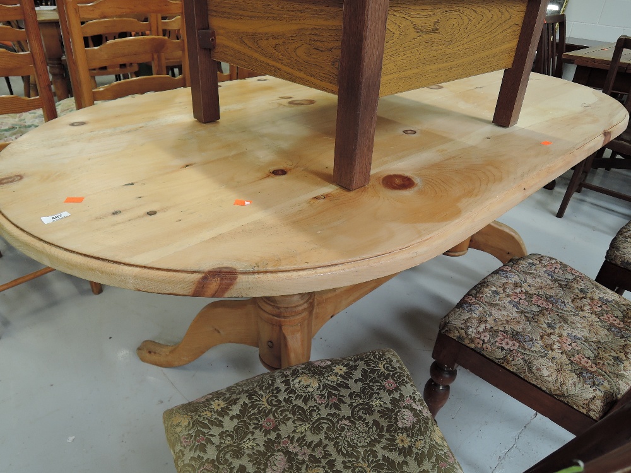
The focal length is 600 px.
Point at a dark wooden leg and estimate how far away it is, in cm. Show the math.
Pixel: (572, 188)
Opposite edges: (558, 217), (584, 159)
Size in the image = √((584 − 558)² + (217 − 159)²) = 64 px
Actual size ≈ 28.3 cm
Distance from the camera = focal length × actual size / size in the image = 600 × 28.3 / 64 = 265.3 cm
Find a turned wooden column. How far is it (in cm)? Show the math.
Pixel: (285, 329)
Opposite edges: (278, 367), (291, 295)
Size in the image = √((291 − 278)² + (367 − 295)²) = 73 px
Actual size ≈ 17.9 cm
Distance from the camera = focal length × actual size / size in the image = 600 × 17.9 / 73 = 147.1 cm
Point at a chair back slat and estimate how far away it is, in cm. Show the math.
Pixel: (130, 50)
Opposite edges: (86, 57), (180, 42)
Size in the image = √((180 − 86)² + (57 − 42)²) = 95 px
Actual size ≈ 30.9 cm
Distance from the camera = focal length × actual size / size in the image = 600 × 30.9 / 95 = 195.2 cm
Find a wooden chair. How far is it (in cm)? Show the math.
Pixel: (551, 53)
Opposite edges: (546, 188), (553, 14)
Size in the image = √((553 − 546)² + (188 − 14)²) = 174 px
Actual size ≈ 89.5 cm
Distance from the camera = focal length × actual size / size in the image = 600 × 89.5 / 174 = 308.6 cm
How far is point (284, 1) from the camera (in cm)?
121.8
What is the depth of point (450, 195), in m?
1.22
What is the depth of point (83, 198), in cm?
117.0
